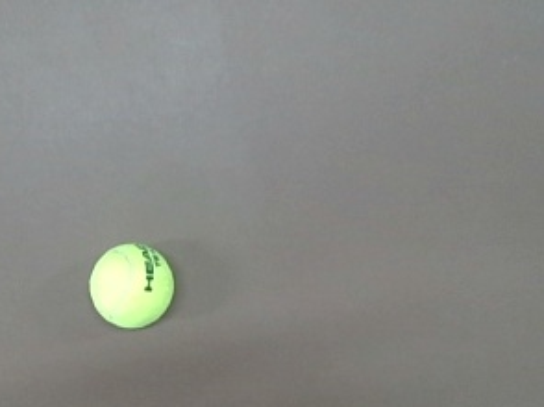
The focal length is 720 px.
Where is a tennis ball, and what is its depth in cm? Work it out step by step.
Pixel: (130, 278)
Opposite edges: (89, 286), (173, 286)
Apparent size = 173 - 89 = 84 px
Physical size: about 6.4 cm
Depth = focal length * physical size / apparent size = 720 * 6.4 / 84 = 54.9 cm
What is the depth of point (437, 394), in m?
0.598
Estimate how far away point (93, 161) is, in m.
0.585
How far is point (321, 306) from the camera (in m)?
0.593
